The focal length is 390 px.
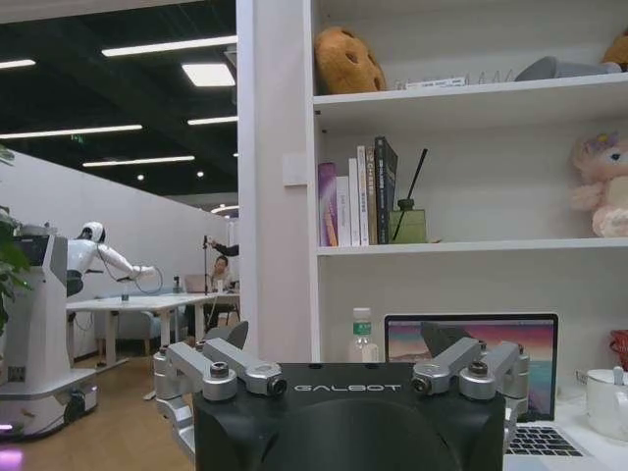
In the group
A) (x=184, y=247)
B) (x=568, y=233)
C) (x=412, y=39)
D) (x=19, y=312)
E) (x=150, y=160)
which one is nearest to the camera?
(x=568, y=233)

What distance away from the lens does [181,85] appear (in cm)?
606.3

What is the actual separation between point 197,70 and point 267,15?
4437mm

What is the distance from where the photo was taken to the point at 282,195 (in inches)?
44.58

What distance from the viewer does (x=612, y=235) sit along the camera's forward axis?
32.55 inches

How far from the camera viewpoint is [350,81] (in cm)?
89.3

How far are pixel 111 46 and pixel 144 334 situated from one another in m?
3.465

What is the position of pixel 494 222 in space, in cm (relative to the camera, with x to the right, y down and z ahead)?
(48.9, -4.7, 104.3)

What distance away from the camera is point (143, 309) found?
10.403 feet

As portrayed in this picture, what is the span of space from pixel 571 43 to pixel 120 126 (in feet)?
22.612

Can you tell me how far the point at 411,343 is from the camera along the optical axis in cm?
69.9

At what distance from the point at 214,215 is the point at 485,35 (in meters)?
6.367

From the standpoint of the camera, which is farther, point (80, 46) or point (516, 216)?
point (80, 46)

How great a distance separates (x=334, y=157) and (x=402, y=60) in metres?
0.339

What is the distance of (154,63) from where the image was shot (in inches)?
206.98

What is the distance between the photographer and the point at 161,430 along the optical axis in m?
2.464

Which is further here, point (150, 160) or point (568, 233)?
point (150, 160)

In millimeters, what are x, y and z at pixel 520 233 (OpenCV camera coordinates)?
(556, -17, 1033)

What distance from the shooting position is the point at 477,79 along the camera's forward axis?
41.95 inches

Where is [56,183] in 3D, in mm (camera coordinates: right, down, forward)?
(-2778, -609, 4142)

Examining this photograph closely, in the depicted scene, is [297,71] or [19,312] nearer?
[297,71]

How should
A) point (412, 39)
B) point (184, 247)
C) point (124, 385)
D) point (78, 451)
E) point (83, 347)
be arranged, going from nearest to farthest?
point (412, 39), point (78, 451), point (124, 385), point (83, 347), point (184, 247)

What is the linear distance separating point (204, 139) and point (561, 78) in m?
6.708
